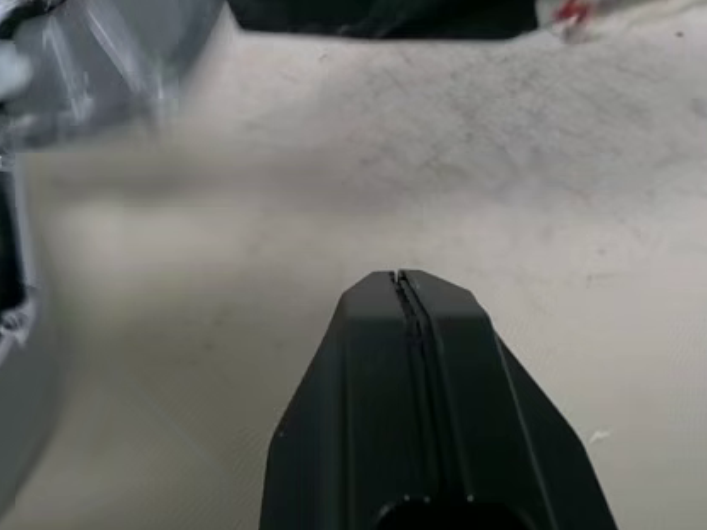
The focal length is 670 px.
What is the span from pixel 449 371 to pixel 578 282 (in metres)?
0.081

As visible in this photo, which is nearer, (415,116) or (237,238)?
(237,238)

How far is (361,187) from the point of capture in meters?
0.151

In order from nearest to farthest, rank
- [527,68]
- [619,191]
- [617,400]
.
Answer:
[617,400] < [619,191] < [527,68]

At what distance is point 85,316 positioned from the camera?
11.7 cm

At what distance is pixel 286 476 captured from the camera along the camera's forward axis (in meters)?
0.065

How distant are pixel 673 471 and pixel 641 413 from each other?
0.011 m

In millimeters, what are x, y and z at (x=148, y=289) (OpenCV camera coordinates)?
(-38, 5, 124)

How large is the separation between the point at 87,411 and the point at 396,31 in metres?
0.078

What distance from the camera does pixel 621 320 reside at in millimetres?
134

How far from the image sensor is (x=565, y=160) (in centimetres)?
16.6

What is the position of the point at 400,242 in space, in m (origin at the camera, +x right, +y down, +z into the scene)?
(0.010, -0.005, 0.141)

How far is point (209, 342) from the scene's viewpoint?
119mm

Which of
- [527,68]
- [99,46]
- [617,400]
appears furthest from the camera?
[527,68]

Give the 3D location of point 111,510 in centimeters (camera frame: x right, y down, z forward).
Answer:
(-3.6, 3.6, 9.8)

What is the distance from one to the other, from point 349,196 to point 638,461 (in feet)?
0.253

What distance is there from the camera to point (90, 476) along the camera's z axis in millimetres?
101

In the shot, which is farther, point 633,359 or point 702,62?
point 702,62

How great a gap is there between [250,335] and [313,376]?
0.154 ft

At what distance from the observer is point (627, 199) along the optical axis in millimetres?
159

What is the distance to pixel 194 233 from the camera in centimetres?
13.5

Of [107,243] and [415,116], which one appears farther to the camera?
[415,116]

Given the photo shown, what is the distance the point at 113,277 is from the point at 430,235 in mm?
65
